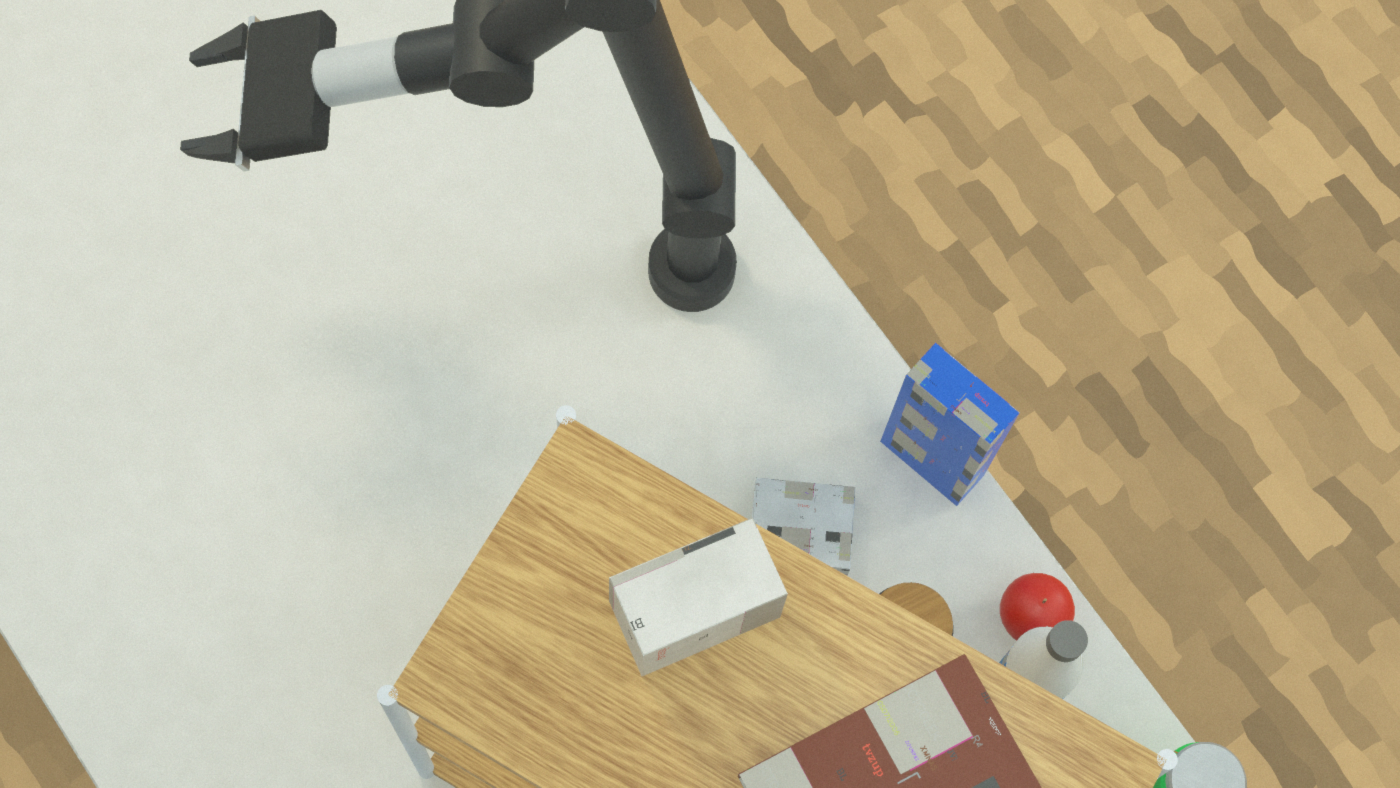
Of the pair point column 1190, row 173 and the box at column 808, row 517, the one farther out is point column 1190, row 173.
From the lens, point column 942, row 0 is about 2.9 meters away.
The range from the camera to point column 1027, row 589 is 1.9 meters.
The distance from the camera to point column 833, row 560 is 2.0 meters.
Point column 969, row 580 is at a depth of 2.0 meters.
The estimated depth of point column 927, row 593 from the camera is 1.9 meters.
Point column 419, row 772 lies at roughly 1.9 meters from the camera.
